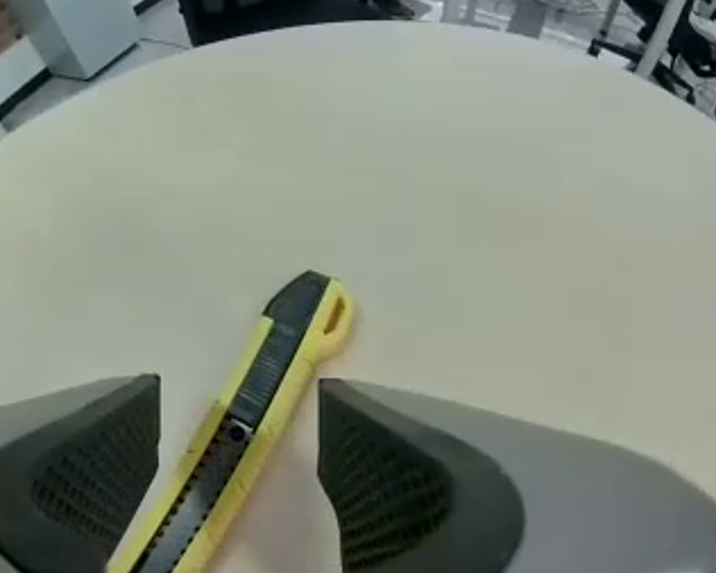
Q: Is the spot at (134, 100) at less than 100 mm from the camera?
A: no
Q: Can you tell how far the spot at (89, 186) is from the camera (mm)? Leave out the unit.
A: 179
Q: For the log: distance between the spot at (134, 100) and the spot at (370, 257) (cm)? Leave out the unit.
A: 23.7
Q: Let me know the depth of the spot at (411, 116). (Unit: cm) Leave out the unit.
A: 22.0
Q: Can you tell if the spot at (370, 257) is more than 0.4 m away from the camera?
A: no
